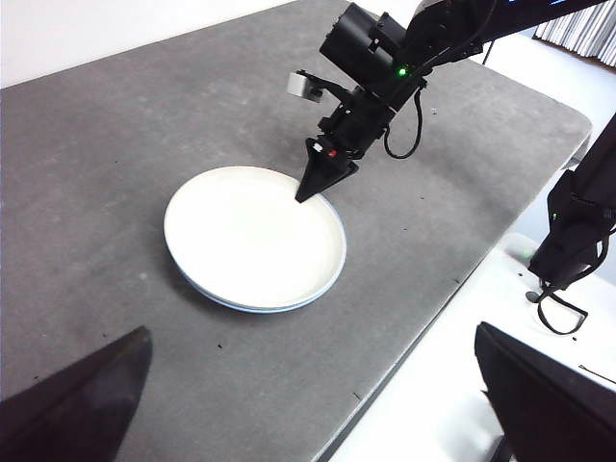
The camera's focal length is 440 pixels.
breadth of the white plate @ (x=251, y=236): 22.2 cm.
the blue plate @ (x=226, y=301) range from camera: 48.0 cm.
real distance the desk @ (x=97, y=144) to the white plate @ (x=251, y=236): 32.1 cm.
